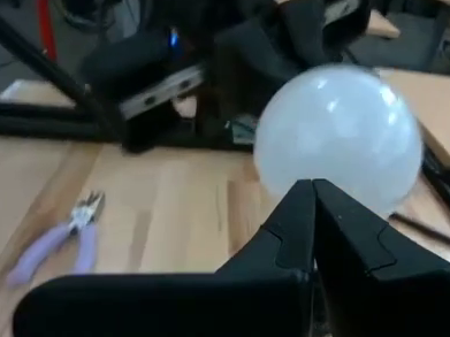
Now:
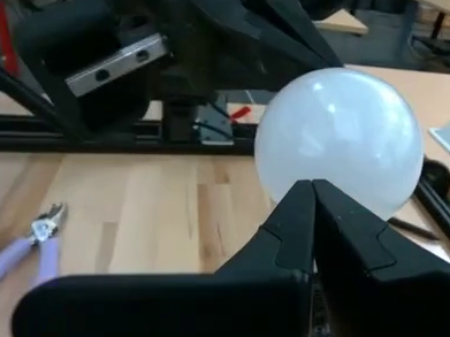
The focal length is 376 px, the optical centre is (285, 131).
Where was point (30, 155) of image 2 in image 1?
[70, 144]
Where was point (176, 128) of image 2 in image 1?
[209, 126]
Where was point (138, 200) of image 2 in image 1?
[171, 193]
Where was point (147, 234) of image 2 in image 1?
[179, 226]
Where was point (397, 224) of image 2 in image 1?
[424, 232]
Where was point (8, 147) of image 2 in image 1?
[51, 136]
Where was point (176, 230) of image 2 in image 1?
[207, 224]
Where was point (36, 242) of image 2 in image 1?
[75, 228]
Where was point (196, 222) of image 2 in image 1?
[226, 217]
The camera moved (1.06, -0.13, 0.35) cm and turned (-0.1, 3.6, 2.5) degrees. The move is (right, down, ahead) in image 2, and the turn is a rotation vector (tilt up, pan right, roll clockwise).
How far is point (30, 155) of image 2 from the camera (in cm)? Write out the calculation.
Match in image 1: (70, 144)
Lens distortion: small
Corrected for the turn = (70, 144) rotated by (0.1, -3.6, -2.5) degrees = (38, 154)
Shift in x = 38 - 30 = 8 px, too small to triangulate
Depth: about 51.0 cm
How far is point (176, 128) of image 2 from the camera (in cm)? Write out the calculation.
Match in image 1: (209, 126)
Lens distortion: small
Corrected for the turn = (209, 126) rotated by (0.1, -3.6, -2.5) degrees = (184, 129)
Shift in x = 184 - 176 = 8 px, too small to triangulate
Depth: about 56.4 cm
